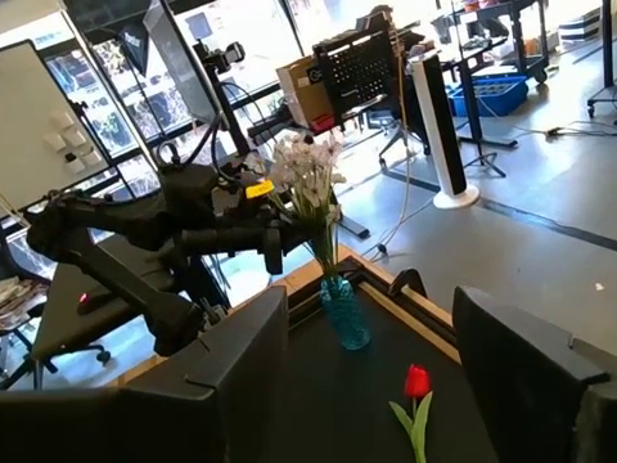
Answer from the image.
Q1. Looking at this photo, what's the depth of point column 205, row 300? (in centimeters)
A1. 104.2

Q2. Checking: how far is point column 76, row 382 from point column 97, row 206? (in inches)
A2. 88.3

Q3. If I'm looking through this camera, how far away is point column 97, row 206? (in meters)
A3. 0.663

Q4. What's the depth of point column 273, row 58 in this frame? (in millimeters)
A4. 3579

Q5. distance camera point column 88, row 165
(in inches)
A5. 113.8

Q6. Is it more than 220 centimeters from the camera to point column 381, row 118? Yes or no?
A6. yes

